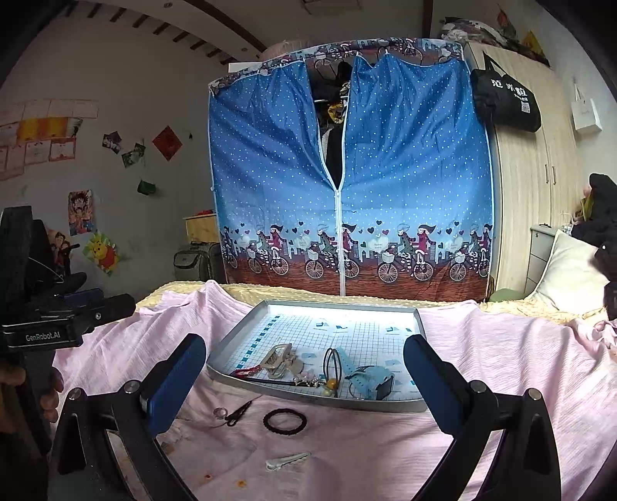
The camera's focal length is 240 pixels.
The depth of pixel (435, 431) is 8.0 inches.
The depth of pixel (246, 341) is 17.6 inches.
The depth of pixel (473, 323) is 14.2 inches.
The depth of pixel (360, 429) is 9.4 inches.
